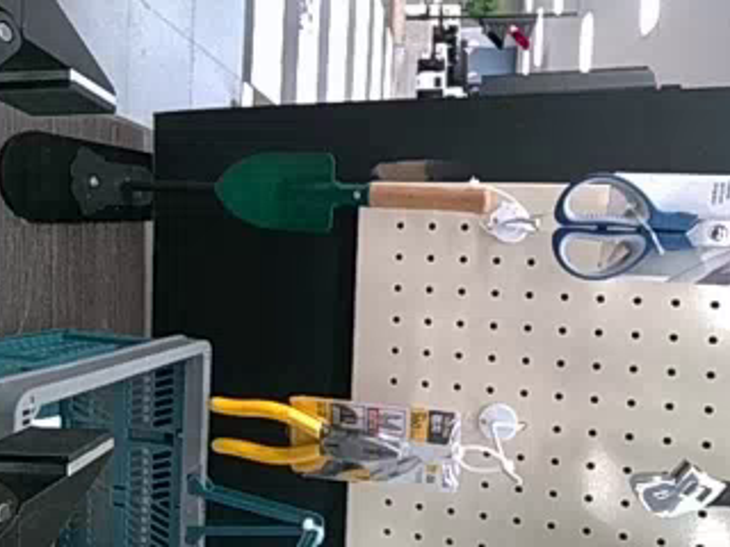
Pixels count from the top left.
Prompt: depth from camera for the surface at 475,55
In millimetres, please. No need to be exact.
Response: 3331 mm

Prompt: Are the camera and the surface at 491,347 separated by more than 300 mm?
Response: yes

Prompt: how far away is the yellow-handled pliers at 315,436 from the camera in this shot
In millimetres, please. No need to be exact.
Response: 395 mm

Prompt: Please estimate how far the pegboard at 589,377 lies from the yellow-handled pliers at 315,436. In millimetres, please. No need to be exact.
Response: 239 mm

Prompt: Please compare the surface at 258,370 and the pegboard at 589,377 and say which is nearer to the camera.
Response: the pegboard at 589,377

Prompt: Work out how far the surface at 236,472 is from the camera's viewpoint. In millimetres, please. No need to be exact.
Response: 540 mm

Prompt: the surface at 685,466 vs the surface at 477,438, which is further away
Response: the surface at 477,438

